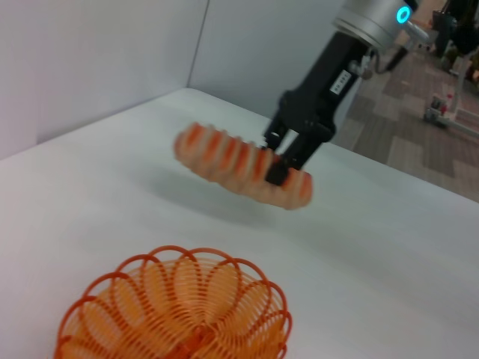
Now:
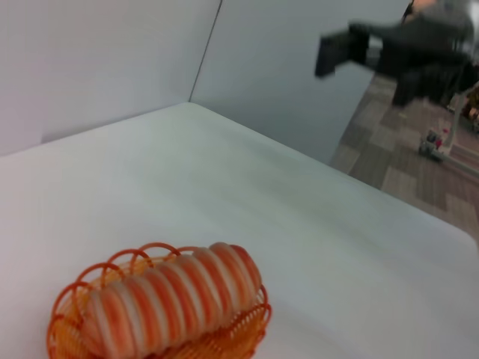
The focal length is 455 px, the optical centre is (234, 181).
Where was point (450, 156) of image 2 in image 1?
[456, 122]
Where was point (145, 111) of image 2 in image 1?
[142, 101]
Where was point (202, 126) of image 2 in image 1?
[202, 112]
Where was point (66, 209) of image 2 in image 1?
[66, 214]
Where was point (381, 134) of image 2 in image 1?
[384, 104]
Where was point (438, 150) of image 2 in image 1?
[443, 116]
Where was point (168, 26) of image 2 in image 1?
[160, 10]
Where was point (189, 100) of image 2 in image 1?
[187, 86]
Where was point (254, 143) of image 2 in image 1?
[257, 127]
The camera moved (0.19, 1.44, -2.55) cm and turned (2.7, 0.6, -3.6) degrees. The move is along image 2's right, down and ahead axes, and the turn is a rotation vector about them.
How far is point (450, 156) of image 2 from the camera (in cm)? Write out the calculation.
In image 1: (456, 122)
Lens distortion: small
Without the rotation = (456, 122) rotated by (-2.7, -0.6, 3.6) degrees = (452, 158)
Disparity in x = 452 − 450 = 2 px, too small to triangulate
Depth ≈ 390.8 cm
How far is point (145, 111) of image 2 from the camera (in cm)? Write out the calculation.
In image 1: (142, 101)
Lens distortion: small
Without the rotation = (142, 101) rotated by (-2.7, -0.6, 3.6) degrees = (142, 117)
Disparity in y = 117 − 111 = 6 px, too small to triangulate
Depth ≈ 75.9 cm
